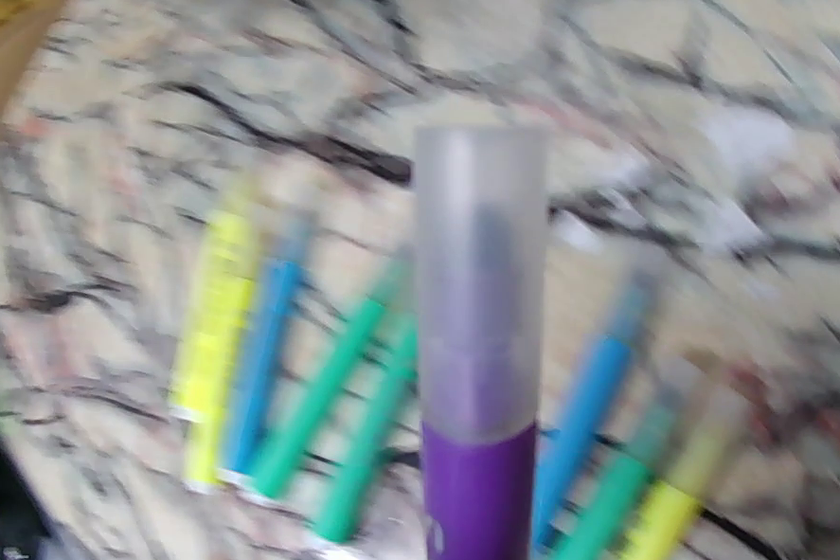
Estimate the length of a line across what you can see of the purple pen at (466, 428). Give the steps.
True span ≈ 1.3 cm
Opposite edges: (422, 429), (535, 428)
Apparent span = sqrt((535 - 422)^2 + (429 - 428)^2) = 113 px
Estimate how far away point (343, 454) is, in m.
0.224
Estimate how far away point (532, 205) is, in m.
0.067
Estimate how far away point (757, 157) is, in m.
0.217
